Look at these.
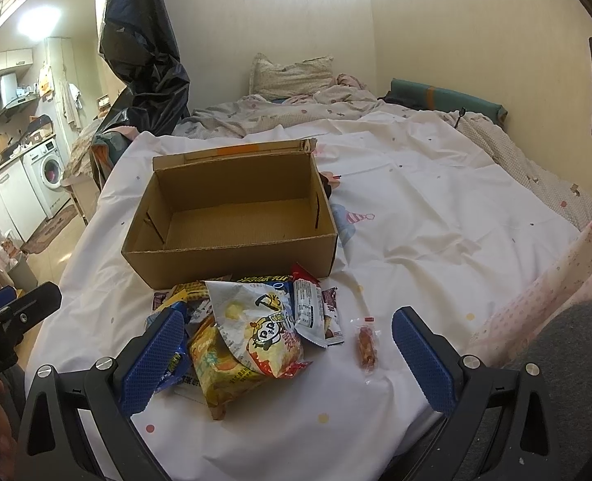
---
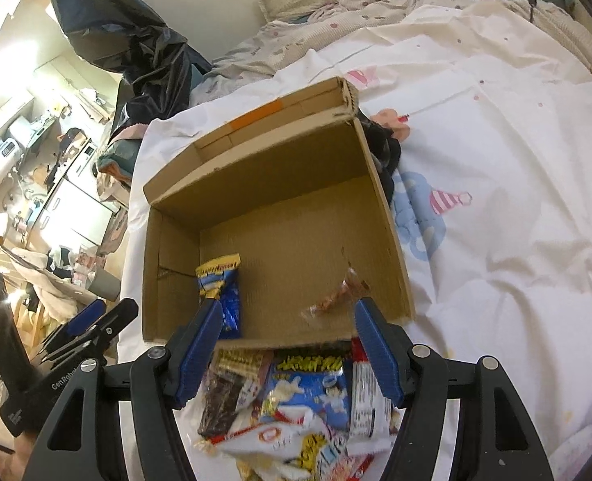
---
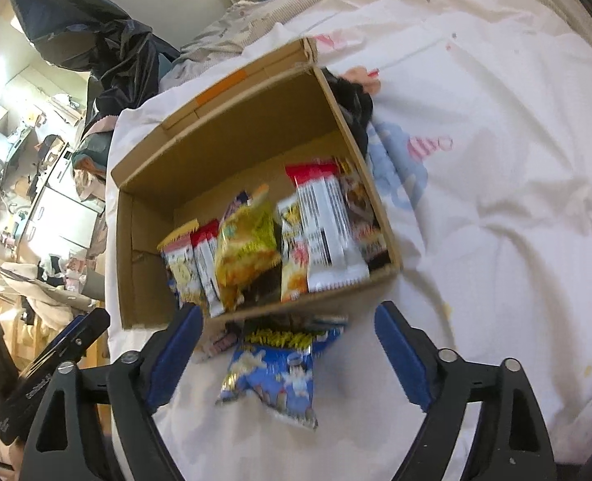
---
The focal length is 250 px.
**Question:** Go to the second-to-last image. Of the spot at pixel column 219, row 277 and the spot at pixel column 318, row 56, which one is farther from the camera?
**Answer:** Looks like the spot at pixel column 318, row 56.

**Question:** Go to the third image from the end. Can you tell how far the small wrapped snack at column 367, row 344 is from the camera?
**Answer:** About 24.9 centimetres from the camera.

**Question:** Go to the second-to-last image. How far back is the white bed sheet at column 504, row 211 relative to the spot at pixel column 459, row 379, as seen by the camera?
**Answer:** 13.9 centimetres behind.

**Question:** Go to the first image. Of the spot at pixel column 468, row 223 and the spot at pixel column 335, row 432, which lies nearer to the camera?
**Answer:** The spot at pixel column 335, row 432 is closer.

